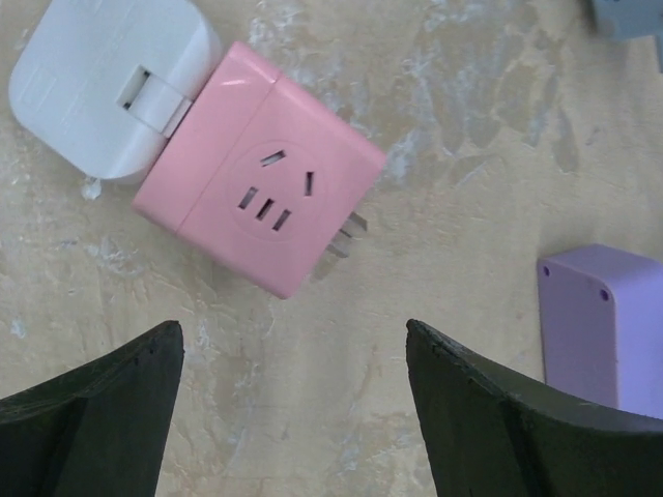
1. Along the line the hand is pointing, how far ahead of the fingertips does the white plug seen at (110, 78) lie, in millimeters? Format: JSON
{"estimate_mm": 58}
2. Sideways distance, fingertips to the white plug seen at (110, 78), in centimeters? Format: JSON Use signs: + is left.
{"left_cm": 5.9}
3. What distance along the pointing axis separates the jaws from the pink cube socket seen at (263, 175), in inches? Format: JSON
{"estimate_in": 1.1}
